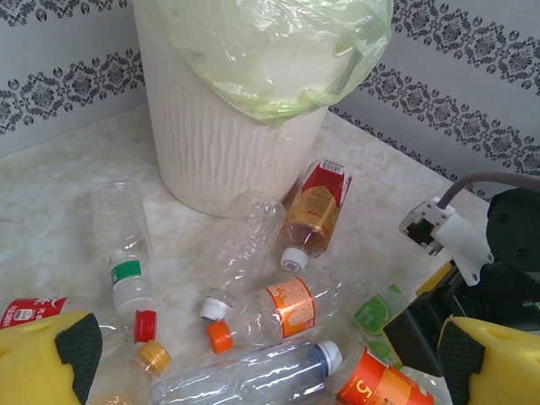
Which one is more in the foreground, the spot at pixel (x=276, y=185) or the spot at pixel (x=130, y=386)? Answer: the spot at pixel (x=130, y=386)
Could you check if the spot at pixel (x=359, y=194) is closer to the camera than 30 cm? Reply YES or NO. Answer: NO
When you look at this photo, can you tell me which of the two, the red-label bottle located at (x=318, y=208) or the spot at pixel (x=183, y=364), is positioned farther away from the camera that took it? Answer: the red-label bottle located at (x=318, y=208)
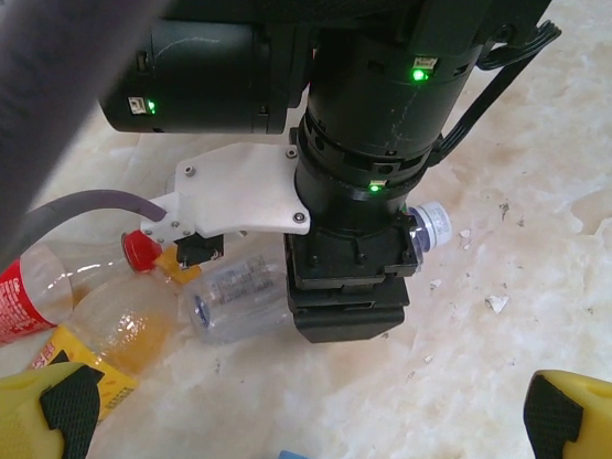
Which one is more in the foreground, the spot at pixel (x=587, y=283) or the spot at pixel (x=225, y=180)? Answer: the spot at pixel (x=225, y=180)
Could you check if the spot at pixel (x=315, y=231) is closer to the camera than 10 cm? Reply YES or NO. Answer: NO
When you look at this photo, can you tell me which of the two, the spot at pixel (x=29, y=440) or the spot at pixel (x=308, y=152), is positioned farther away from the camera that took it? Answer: the spot at pixel (x=308, y=152)
